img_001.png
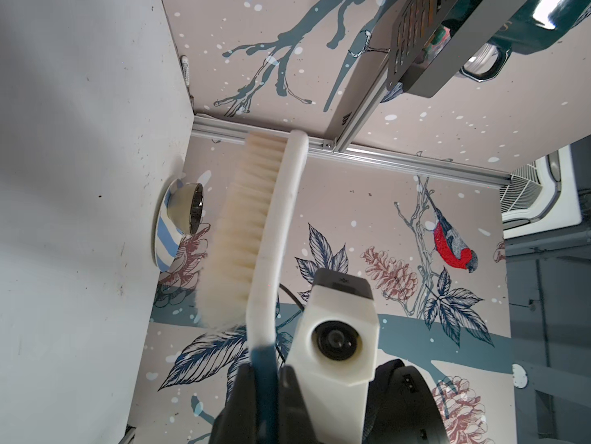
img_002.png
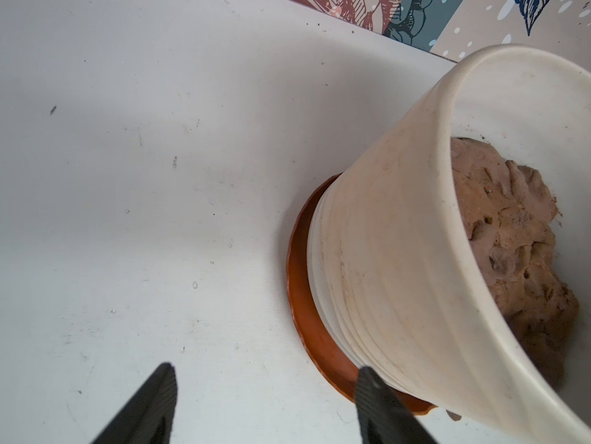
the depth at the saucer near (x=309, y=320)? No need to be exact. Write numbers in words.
twenty-five centimetres
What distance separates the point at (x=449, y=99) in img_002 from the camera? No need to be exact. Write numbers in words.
thirteen centimetres
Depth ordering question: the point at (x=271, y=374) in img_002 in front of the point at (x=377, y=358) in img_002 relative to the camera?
no
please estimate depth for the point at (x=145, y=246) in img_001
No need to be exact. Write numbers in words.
fifty-one centimetres
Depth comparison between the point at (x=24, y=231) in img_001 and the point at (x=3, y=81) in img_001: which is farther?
the point at (x=24, y=231) in img_001
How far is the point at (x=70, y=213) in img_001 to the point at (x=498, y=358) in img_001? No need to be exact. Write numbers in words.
one hundred centimetres
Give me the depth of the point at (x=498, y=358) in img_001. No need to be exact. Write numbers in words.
eighty centimetres
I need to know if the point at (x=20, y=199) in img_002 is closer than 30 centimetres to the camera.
yes
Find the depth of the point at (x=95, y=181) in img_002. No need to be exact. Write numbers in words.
twenty-two centimetres
